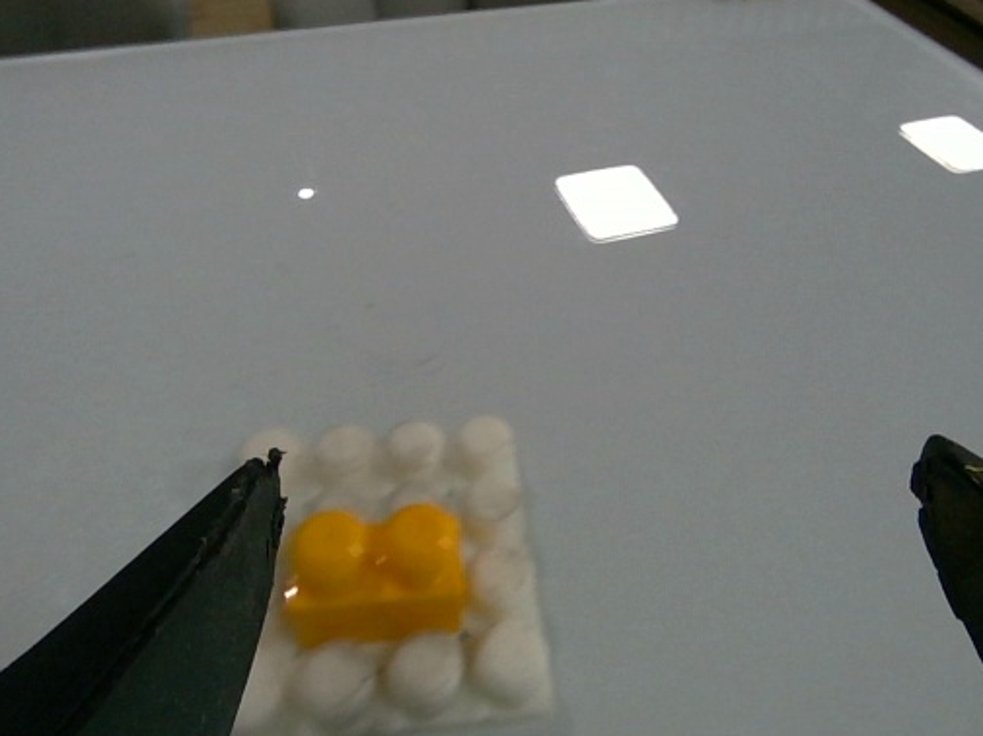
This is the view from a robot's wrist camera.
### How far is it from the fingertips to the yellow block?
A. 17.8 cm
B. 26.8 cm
A

